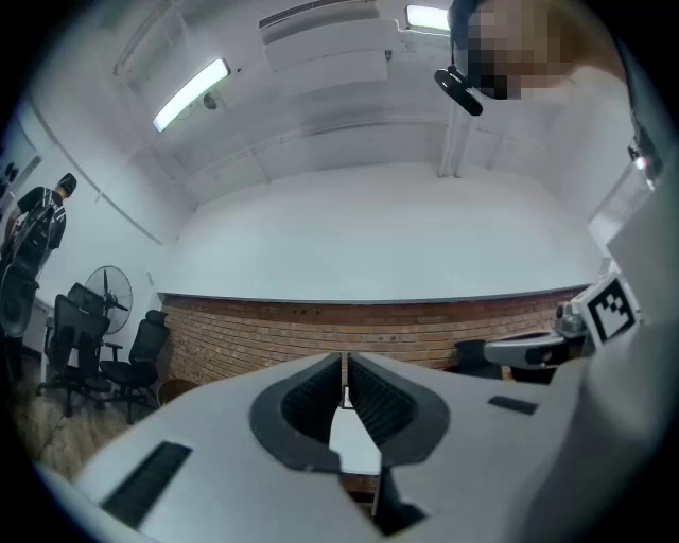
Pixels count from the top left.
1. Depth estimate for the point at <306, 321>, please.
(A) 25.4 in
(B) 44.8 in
B
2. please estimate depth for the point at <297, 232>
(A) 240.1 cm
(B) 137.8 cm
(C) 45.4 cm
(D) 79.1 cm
B
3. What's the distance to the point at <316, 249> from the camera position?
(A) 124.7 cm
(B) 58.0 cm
A
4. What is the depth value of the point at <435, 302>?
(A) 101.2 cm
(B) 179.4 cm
A
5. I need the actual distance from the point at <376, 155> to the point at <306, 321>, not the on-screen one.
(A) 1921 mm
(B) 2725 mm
A
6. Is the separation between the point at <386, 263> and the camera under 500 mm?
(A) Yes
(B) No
B
